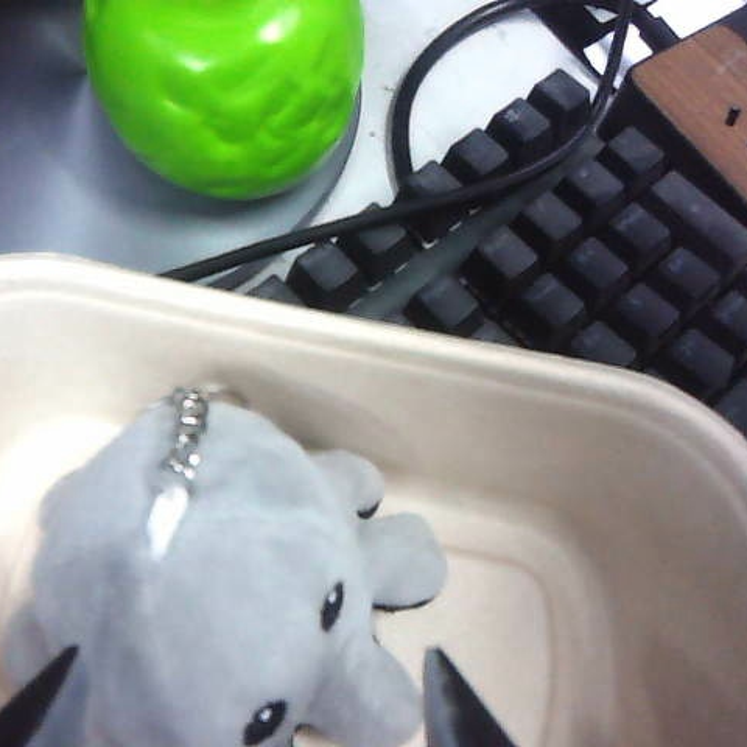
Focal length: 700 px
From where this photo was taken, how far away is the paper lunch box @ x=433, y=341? ~13.8 cm.
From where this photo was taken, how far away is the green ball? ~18.1 cm.
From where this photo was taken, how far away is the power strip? ~23.9 cm.
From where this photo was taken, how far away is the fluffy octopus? ~10.6 cm.
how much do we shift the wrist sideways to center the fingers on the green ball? 1.7 cm left.
